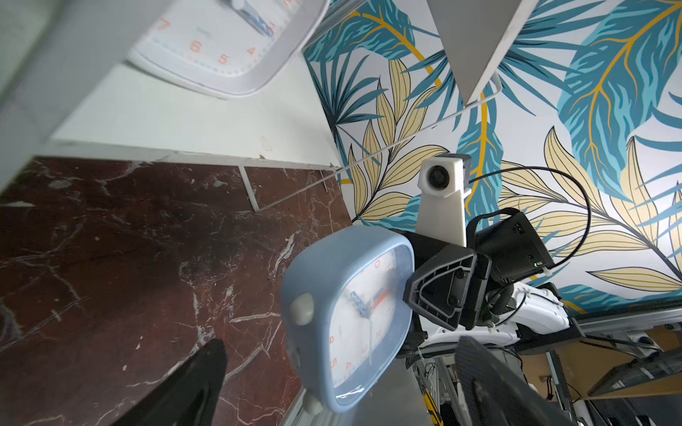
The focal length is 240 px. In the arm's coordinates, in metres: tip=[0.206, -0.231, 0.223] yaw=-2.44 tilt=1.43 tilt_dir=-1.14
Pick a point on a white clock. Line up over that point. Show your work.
White clock: at (216, 46)
Where the gripper would land: (78, 402)
Offset right in the picture ~ -0.095 m, ignoring height (the point only appears right of the landing spot because of the viewpoint)
Offset up in the picture ~ 0.111 m
Picture right, in the arm's axes = (cos(yaw), sin(yaw)) = (cos(-2.44), sin(-2.44)) = (-0.764, -0.645)
Picture up, in the arm's axes = (-sin(yaw), cos(yaw)) = (0.645, -0.764)
Move = offset right * picture right + offset up * picture up = -0.095 * (-0.764, -0.645) + 0.111 * (0.645, -0.764) = (0.144, -0.024) m
New position = tip + move = (0.206, -0.231) + (0.144, -0.024) = (0.350, -0.255) m
Distance to move = sqrt(0.144**2 + (-0.024)**2) = 0.146 m
Lined up before moving (within 0.02 m)? 0.146 >= 0.02, so no
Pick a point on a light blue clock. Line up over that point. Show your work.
Light blue clock: at (346, 315)
Where the gripper would land: (78, 402)
Offset right in the picture ~ 0.028 m
Offset up in the picture ~ 0.025 m
Picture right, in the arm's axes = (cos(yaw), sin(yaw)) = (cos(-2.44), sin(-2.44)) = (-0.764, -0.645)
Picture up, in the arm's axes = (-sin(yaw), cos(yaw)) = (0.645, -0.764)
Move = offset right * picture right + offset up * picture up = 0.028 * (-0.764, -0.645) + 0.025 * (0.645, -0.764) = (-0.005, -0.037) m
New position = tip + move = (0.206, -0.231) + (-0.005, -0.037) = (0.201, -0.268) m
Distance to move = sqrt((-0.005)**2 + (-0.037)**2) = 0.037 m
Lined up before moving (within 0.02 m)? 0.037 >= 0.02, so no
